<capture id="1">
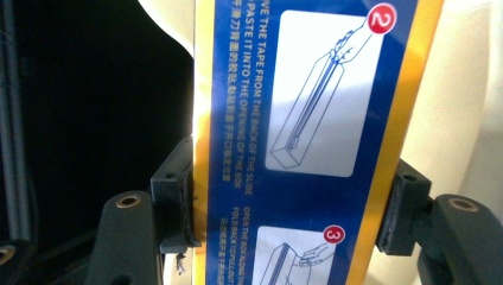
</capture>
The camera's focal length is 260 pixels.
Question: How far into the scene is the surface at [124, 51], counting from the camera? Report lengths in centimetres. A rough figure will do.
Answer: About 75 cm.

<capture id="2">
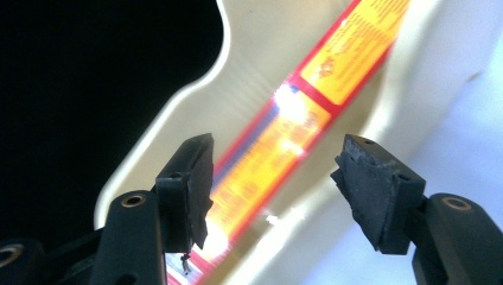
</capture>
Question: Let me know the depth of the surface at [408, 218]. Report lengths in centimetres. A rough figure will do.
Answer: About 7 cm.

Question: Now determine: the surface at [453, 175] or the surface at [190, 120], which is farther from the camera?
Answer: The surface at [190, 120].

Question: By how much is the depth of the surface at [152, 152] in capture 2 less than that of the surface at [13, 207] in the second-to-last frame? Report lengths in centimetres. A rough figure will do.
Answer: 33 cm.

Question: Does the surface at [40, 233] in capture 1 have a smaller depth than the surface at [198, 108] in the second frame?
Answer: Nope.

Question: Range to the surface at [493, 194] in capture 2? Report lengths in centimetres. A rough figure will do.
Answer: About 21 cm.

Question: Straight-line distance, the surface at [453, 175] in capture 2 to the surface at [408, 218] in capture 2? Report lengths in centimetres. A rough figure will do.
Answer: About 20 cm.

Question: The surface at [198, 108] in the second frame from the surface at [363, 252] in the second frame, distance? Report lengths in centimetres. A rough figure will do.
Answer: About 23 cm.

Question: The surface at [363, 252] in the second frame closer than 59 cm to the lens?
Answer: Yep.

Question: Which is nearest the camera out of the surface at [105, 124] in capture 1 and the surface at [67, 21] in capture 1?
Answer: The surface at [67, 21] in capture 1.

